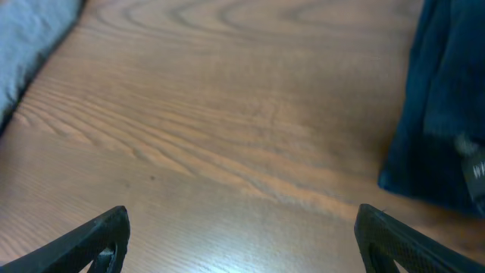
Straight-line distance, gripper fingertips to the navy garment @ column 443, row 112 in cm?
18.9
